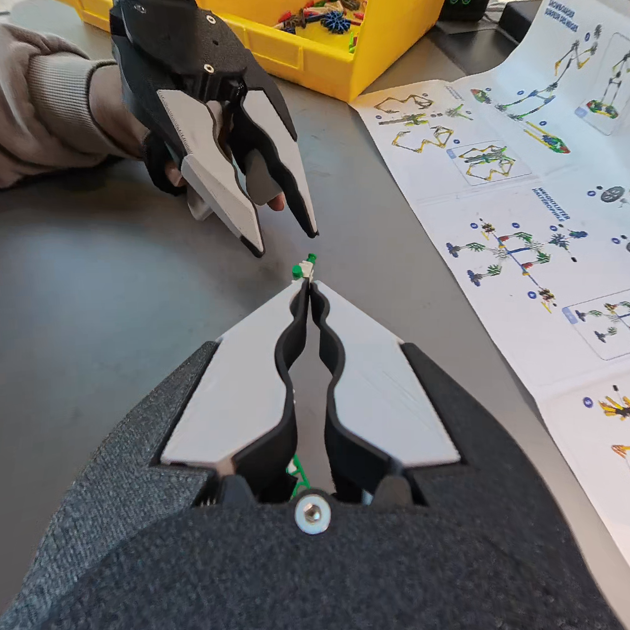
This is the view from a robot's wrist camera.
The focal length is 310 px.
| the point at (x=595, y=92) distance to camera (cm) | 30.5 |
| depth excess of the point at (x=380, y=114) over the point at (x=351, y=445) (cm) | 28.0 |
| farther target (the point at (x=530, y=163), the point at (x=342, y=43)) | point at (x=342, y=43) |
